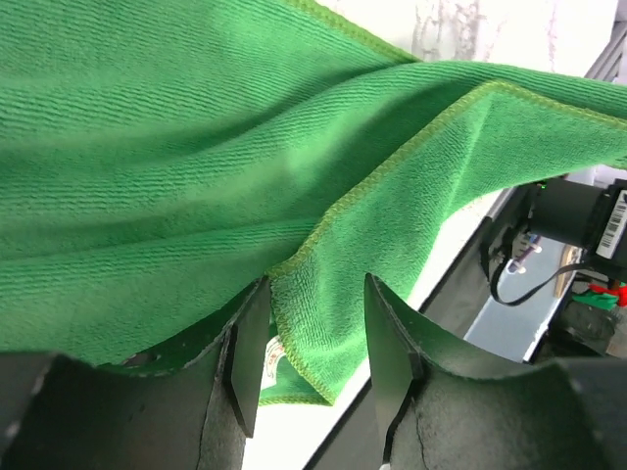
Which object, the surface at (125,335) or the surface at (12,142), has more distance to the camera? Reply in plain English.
Between the surface at (125,335) and the surface at (12,142), the more distant from the lens is the surface at (125,335).
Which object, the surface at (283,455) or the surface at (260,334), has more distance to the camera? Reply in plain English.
Between the surface at (283,455) and the surface at (260,334), the more distant from the lens is the surface at (283,455).
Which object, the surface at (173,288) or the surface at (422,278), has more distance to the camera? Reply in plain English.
Between the surface at (173,288) and the surface at (422,278), the more distant from the lens is the surface at (422,278).
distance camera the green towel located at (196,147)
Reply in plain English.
From the viewpoint of this photo, the green towel located at (196,147) is 13 cm away.
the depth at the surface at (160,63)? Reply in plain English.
Looking through the camera, the surface at (160,63) is about 11 cm away.
